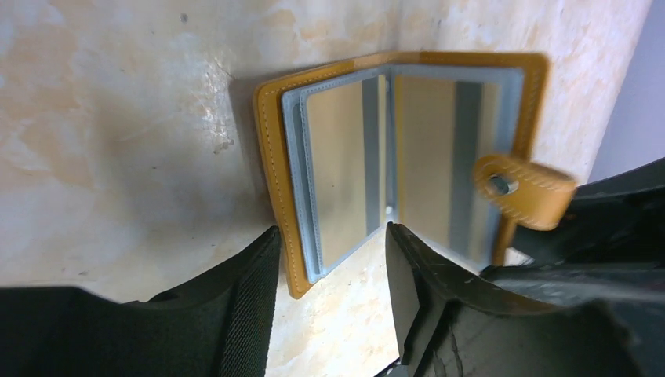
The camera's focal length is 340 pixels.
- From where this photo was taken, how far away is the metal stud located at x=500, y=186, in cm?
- 12.7 cm.
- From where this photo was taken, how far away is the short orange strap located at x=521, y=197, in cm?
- 12.3 cm.
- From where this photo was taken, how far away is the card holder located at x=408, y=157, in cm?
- 17.2 cm.
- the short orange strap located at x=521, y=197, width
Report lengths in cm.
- 2.3 cm.
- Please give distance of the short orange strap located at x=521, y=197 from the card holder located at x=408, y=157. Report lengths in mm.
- 60 mm.
